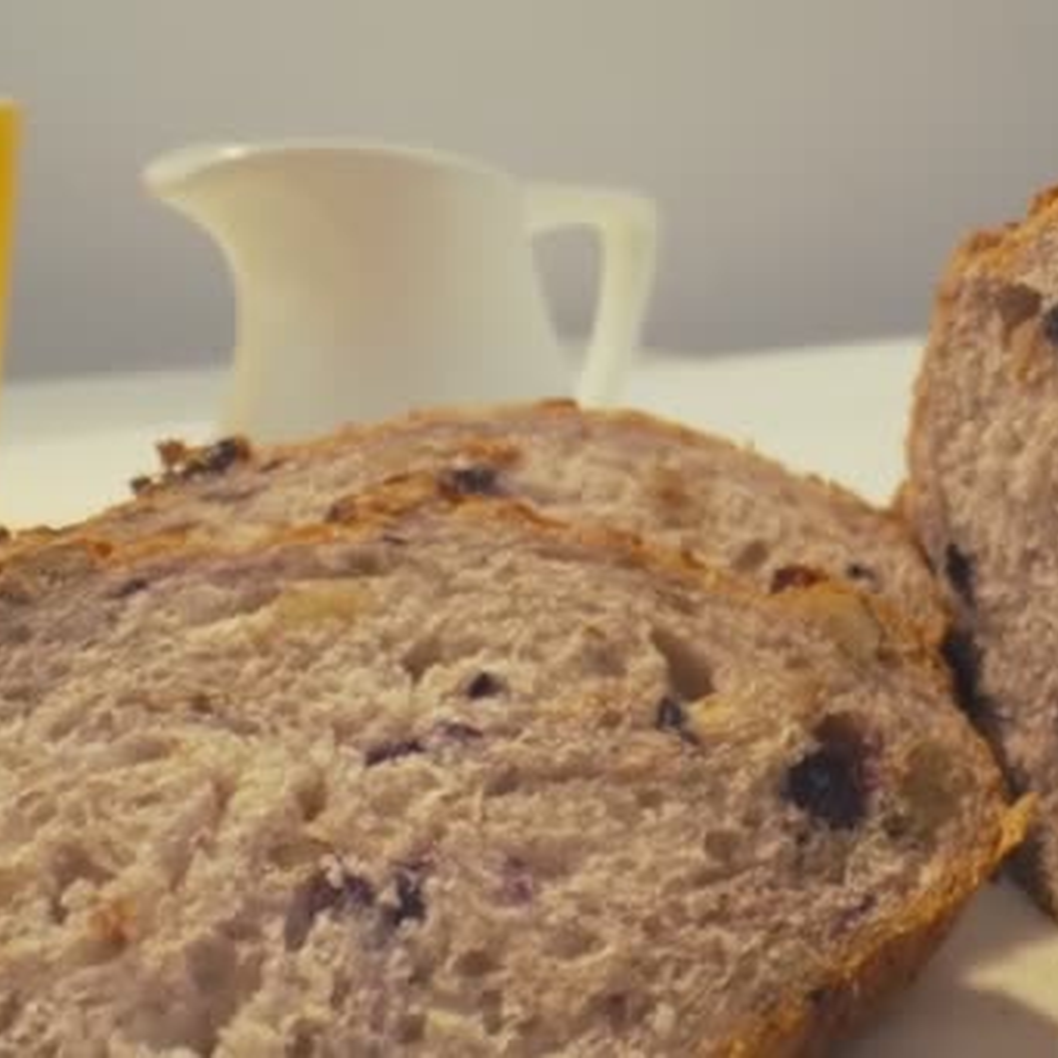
which of the white ceramic creamer and the spot at (614,88) does the camera see from farther away Answer: The spot at (614,88)
which of the spot at (335,202) and the spot at (1037,688) does the camera see from farther away Answer: The spot at (335,202)
which of the creamer handle and the spot at (796,128) does the camera see from farther away Answer: The spot at (796,128)
Judging from the image, how far is the white ceramic creamer at (400,279) from the creamer handle at (617,273)? No need to be exact. Answer: 86 millimetres
